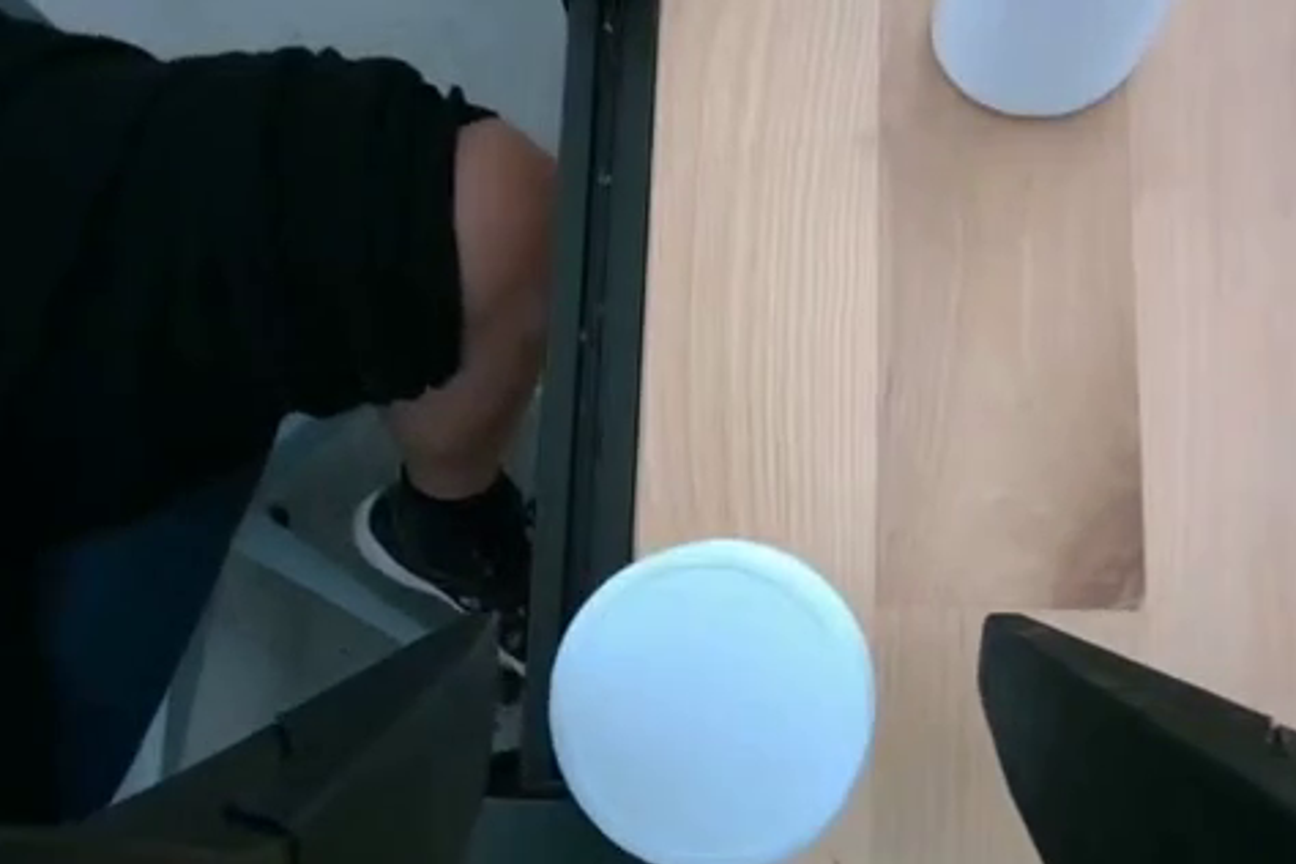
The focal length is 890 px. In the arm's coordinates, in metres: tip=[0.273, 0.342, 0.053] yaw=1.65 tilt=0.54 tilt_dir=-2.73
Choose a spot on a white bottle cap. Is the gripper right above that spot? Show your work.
White bottle cap: pixel (709, 687)
Where the gripper would land: (732, 646)
Gap right in the image ≈ -0.001 m
Gap up in the image ≈ -0.004 m
Image right, in the arm's axes = (cos(yaw), sin(yaw)) = (cos(1.65), sin(1.65)) = (-0.079, 0.997)
Image up, in the arm's axes = (-sin(yaw), cos(yaw)) = (-0.997, -0.079)
Move = gap right × image right + gap up × image up = -0.001 × (-0.079, 0.997) + (-0.004) × (-0.997, -0.079) = (0.004, -0.001) m
Target = tip + move = (0.273, 0.342) + (0.004, -0.001) = (0.277, 0.341) m
Length of the move = √(0.004² + (-0.001)²) = 0.004 m
Lined up (within 0.02 m)? 0.004 < 0.02, so yes
